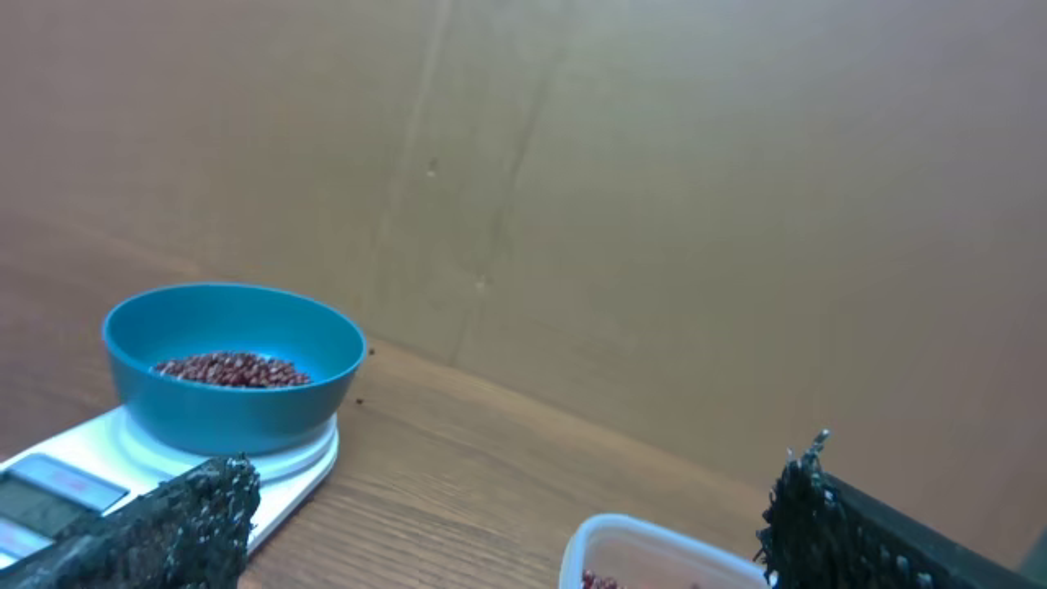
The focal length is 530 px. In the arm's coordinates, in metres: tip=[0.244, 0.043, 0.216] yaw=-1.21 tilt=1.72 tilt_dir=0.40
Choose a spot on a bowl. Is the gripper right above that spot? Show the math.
Bowl: pixel (175, 321)
Where the gripper would land: below the image
Gap right in the image ≈ -0.234 m
Gap up in the image ≈ 0.302 m
Image right, in the arm's axes = (cos(yaw), sin(yaw)) = (cos(-1.21), sin(-1.21)) = (0.353, -0.936)
Image up, in the arm's axes = (-sin(yaw), cos(yaw)) = (0.936, 0.353)
Move = gap right · image right + gap up · image up = -0.234 · (0.353, -0.936) + 0.302 · (0.936, 0.353) = (0.200, 0.326) m
Goal = tip + move = (0.244, 0.043) + (0.200, 0.326) = (0.444, 0.369) m
Length of the move = √(0.200² + 0.326²) = 0.382 m
Lined up (within 0.02 m)? 0.382 ≥ 0.02, so no
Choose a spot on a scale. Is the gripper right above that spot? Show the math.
Scale: pixel (103, 463)
Where the gripper would land: below the image
Gap right in the image ≈ -0.213 m
Gap up in the image ≈ 0.205 m
Image right, in the arm's axes = (cos(yaw), sin(yaw)) = (cos(-1.21), sin(-1.21)) = (0.353, -0.936)
Image up, in the arm's axes = (-sin(yaw), cos(yaw)) = (0.936, 0.353)
Move = gap right · image right + gap up · image up = -0.213 · (0.353, -0.936) + 0.205 · (0.936, 0.353) = (0.117, 0.272) m
Goal = tip + move = (0.244, 0.043) + (0.117, 0.272) = (0.361, 0.315) m
Length of the move = √(0.117² + 0.272²) = 0.296 m
Lined up (within 0.02 m)? 0.296 ≥ 0.02, so no
